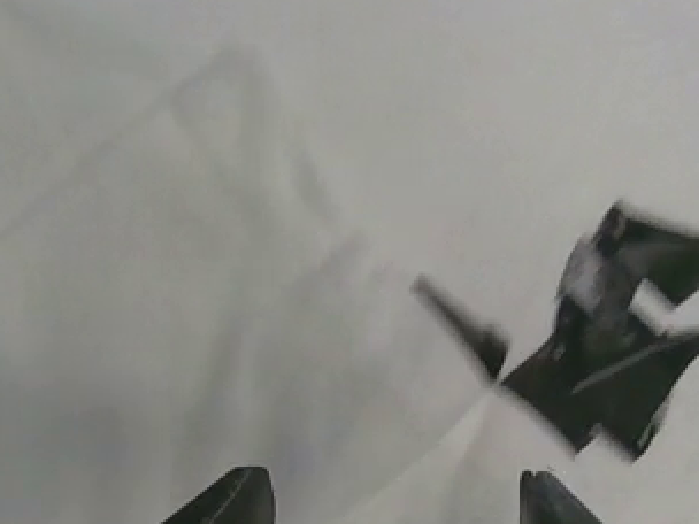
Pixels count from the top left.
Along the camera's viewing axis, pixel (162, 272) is 0.210 m out.
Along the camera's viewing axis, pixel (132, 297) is 0.208 m out.
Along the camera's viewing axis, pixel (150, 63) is 0.207 m out.
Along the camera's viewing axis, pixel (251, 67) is 0.216 m out.
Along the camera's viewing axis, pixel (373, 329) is 0.232 m out.
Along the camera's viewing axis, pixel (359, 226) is 0.229 m out.
